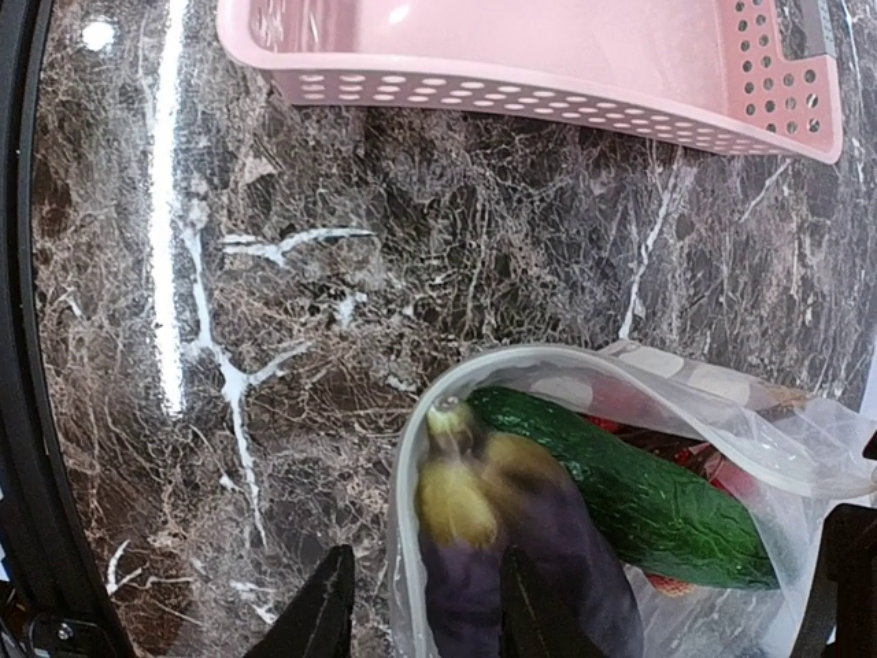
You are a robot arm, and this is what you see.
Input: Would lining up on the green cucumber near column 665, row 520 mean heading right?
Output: Yes
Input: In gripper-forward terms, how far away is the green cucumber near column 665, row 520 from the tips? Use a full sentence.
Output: The green cucumber near column 665, row 520 lies ahead of the gripper tips, along the gripper axis, by 1.2 in.
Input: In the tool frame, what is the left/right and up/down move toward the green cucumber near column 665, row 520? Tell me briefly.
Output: Go 3.1 in to the right and 1.0 in down.
